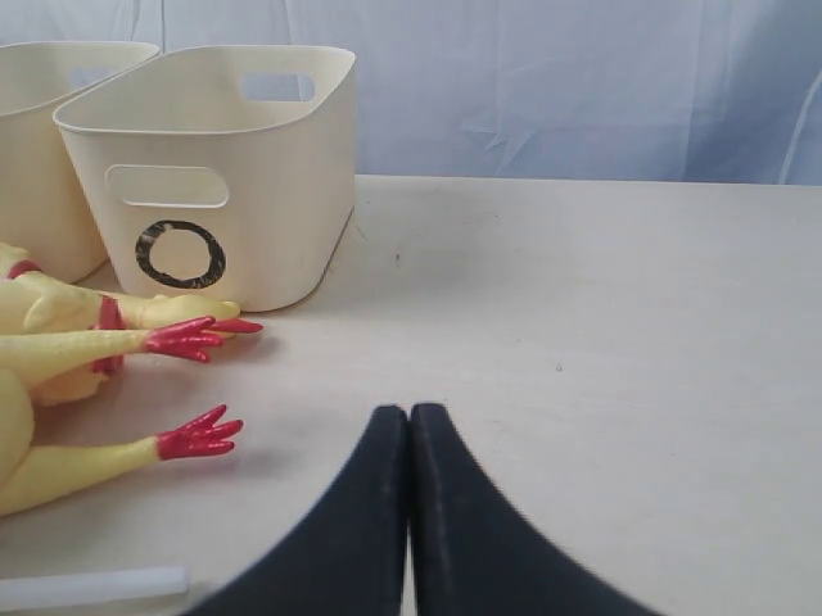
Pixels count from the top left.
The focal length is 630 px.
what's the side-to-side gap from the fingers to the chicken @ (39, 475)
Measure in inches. left: 7.6 in
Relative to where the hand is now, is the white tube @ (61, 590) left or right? left
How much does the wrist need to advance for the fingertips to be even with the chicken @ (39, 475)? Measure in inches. 7.1 in
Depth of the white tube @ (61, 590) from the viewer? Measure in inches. 11.0 in
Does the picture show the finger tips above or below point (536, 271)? below
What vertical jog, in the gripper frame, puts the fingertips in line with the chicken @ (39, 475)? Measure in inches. down: 5.6 in
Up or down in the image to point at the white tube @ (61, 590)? down
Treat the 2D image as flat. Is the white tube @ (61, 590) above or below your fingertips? below
